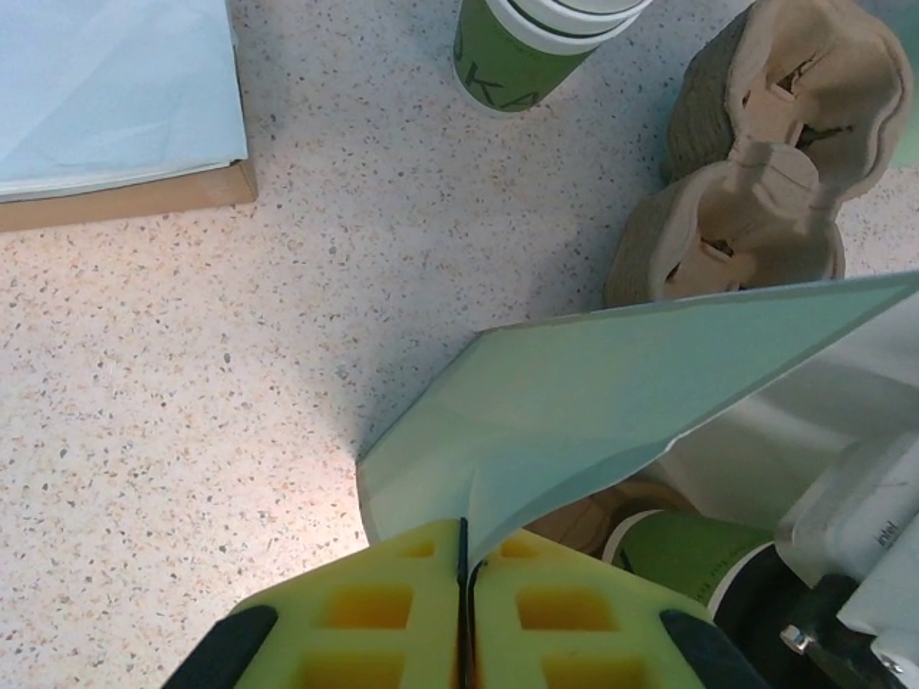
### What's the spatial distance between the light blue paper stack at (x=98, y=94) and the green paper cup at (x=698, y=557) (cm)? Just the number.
32.4

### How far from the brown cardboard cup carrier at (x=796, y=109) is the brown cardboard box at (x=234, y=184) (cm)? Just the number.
32.8

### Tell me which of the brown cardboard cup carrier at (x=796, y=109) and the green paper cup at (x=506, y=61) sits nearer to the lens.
green paper cup

